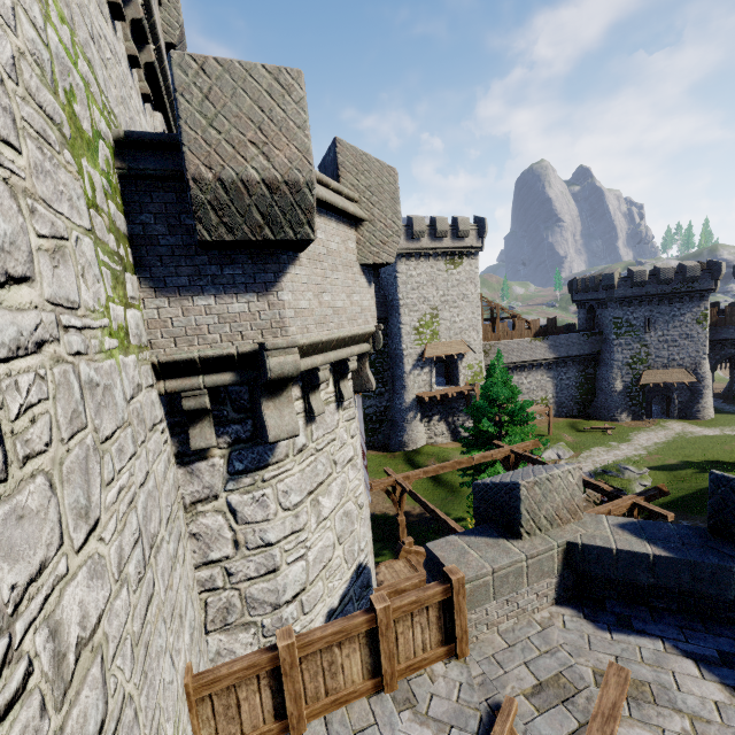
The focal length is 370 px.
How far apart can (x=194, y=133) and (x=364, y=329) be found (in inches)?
165

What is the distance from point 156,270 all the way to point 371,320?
4123mm

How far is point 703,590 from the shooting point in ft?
16.7

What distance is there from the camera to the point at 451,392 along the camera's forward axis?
3700 cm

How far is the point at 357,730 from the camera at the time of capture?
4.27 m

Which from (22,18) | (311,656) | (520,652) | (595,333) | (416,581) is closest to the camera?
(22,18)

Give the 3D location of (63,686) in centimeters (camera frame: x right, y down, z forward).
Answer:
(-136, 143, 165)

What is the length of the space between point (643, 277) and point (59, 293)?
1965 inches

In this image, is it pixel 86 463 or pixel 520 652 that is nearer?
pixel 86 463

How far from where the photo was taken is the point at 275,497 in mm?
5633

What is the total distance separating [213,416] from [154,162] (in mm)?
3166

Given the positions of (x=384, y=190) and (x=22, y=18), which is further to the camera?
(x=384, y=190)

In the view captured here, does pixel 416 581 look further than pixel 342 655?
Yes

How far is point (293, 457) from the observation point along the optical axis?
19.2 feet

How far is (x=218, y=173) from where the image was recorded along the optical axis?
12.8ft

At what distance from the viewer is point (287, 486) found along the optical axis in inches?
227

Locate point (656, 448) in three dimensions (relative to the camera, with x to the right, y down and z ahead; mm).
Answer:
(27238, 7635, 34656)

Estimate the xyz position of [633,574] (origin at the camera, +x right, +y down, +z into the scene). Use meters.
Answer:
(3.93, 3.06, 5.43)

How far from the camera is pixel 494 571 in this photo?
17.3 feet

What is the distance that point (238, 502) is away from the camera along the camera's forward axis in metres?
5.39

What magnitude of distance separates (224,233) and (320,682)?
5.44 metres

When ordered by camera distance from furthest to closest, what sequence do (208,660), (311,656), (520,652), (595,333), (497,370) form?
(595,333) → (497,370) → (208,660) → (520,652) → (311,656)

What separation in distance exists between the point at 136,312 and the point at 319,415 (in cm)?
313
